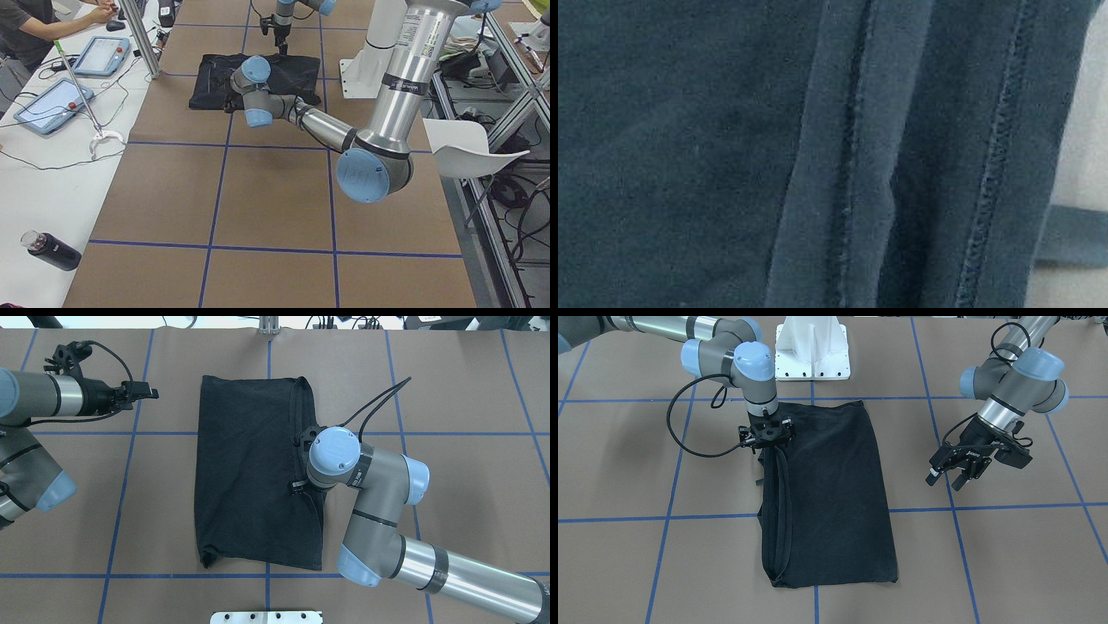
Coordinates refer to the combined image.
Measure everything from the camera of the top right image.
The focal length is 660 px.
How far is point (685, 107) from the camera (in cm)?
18.0
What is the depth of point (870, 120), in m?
0.182
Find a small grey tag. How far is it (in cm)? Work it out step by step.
Location: (1078, 240)
Edges: (1072, 266), (1076, 207)
Size in the image = √((1076 - 1072)² + (266 - 207)²) = 59 px
Physical size ≈ 1.7 cm
Distance = focal length · physical size / size in the image = 660 · 1.7 / 59 = 19.0 cm
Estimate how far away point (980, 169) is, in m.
0.182
